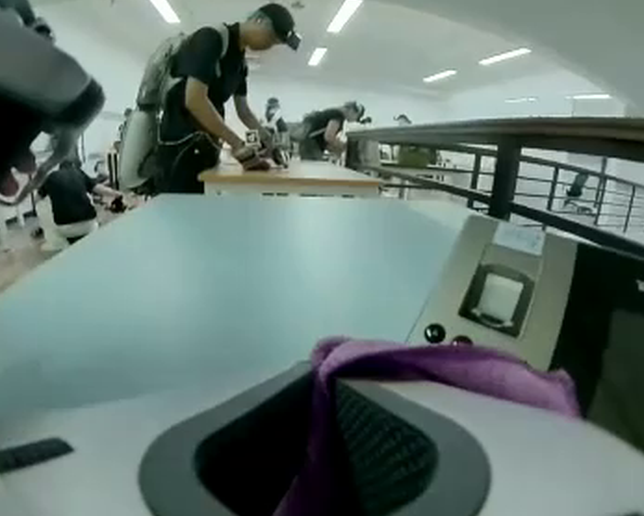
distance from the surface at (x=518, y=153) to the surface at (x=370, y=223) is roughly 0.51 metres
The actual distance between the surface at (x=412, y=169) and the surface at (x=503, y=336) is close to 2.55 metres.
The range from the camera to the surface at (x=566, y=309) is 0.10 metres.
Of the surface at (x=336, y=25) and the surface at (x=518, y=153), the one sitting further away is the surface at (x=336, y=25).
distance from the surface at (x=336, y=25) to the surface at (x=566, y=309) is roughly 4.80 metres
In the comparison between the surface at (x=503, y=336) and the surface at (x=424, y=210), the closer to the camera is the surface at (x=503, y=336).
